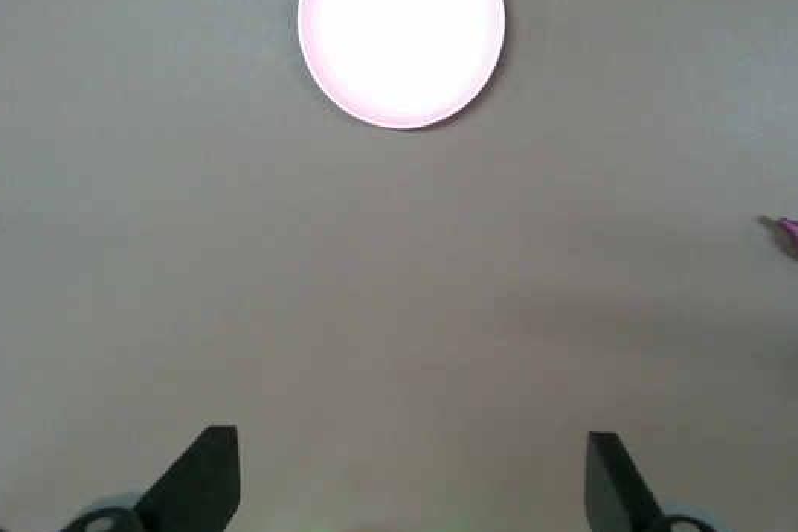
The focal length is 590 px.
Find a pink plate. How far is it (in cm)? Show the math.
Position in the image: (400, 19)
Opposite edges: (298, 19), (504, 19)
Size in the image = 504 - 298 = 206 px
True size ≈ 19.8 cm
Distance = focal length × true size / size in the image = 590 × 19.8 / 206 = 56.7 cm
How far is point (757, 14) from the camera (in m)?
0.570
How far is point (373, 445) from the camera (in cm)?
67.8
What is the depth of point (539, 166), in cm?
60.8
